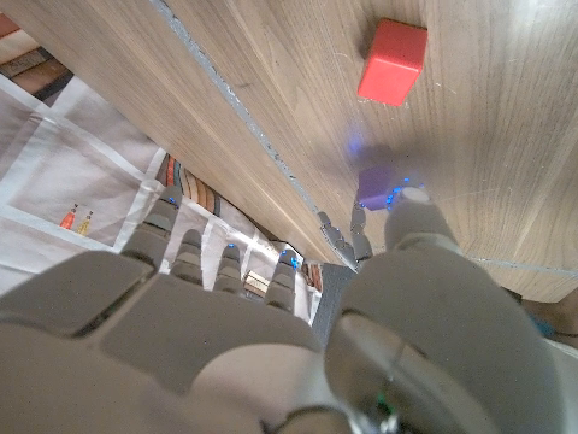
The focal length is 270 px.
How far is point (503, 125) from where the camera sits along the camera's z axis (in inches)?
11.62

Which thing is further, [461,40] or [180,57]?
[180,57]

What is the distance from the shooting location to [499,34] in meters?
0.226

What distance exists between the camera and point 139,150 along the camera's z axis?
0.518 meters

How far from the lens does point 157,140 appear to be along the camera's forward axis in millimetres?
528

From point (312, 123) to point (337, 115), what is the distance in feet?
0.126

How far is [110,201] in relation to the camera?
1.550 feet

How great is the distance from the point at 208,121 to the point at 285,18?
213 mm

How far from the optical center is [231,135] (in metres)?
0.440

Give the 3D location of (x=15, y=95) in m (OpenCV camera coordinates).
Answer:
(-0.392, -0.160, 0.362)

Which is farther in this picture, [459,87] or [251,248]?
[251,248]

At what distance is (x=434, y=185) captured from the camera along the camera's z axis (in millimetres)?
407

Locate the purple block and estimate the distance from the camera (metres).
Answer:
(373, 187), 0.356 metres

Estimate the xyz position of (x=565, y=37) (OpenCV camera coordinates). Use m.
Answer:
(0.201, -0.120, 0.218)

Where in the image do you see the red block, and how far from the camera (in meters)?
(393, 60), 0.222 meters

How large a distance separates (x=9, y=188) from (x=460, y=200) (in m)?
0.656

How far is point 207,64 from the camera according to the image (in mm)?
326

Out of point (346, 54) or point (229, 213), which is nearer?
point (346, 54)

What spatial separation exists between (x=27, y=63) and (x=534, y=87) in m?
0.614
